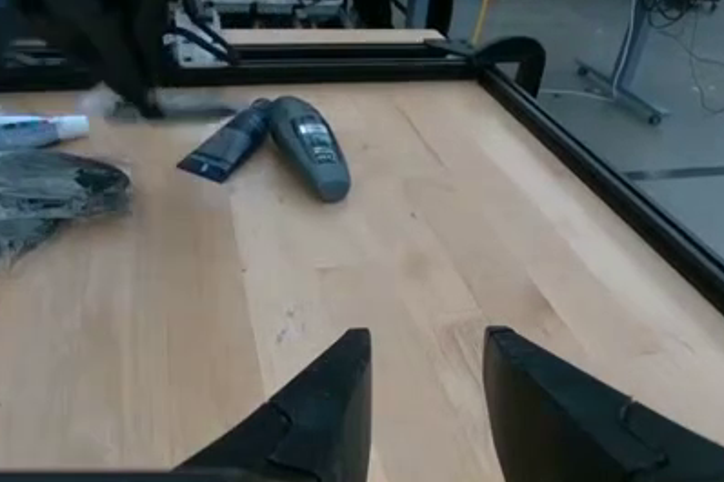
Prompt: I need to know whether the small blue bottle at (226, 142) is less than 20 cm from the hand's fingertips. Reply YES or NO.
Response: NO.

